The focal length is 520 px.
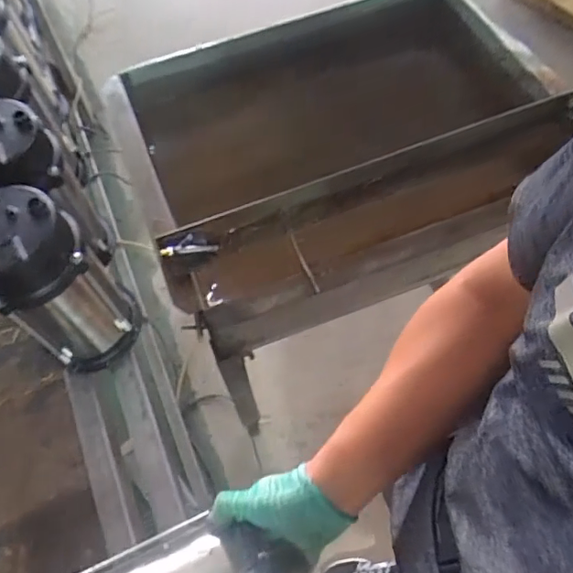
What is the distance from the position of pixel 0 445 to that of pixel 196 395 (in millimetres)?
814

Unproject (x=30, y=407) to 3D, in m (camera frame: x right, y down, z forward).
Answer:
(-0.349, 0.165, 0.686)

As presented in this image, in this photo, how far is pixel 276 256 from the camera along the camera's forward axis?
81.6 centimetres

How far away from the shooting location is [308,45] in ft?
3.54

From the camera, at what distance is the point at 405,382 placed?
0.48 metres

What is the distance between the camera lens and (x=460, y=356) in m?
0.47

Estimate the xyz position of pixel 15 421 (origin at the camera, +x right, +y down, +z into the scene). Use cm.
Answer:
(-36.9, 18.3, 68.2)

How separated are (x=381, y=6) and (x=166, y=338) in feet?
3.38

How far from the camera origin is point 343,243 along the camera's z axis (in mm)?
897

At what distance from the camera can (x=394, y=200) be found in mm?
846

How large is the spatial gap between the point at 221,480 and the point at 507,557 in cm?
107.2

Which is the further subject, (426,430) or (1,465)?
(1,465)

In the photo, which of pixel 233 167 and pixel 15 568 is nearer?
pixel 15 568

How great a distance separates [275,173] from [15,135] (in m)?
0.58

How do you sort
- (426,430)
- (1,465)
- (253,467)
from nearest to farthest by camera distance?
(426,430), (1,465), (253,467)

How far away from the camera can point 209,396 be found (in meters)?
1.48

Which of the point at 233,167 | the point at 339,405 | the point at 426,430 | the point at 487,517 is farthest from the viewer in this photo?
the point at 339,405

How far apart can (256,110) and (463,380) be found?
83.0cm

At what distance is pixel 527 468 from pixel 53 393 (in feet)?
1.94

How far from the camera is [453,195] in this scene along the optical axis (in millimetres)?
908

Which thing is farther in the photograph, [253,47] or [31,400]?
[253,47]

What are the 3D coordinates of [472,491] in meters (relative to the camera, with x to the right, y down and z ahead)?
(0.142, 0.157, 0.396)

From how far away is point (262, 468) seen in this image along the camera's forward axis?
129.0cm
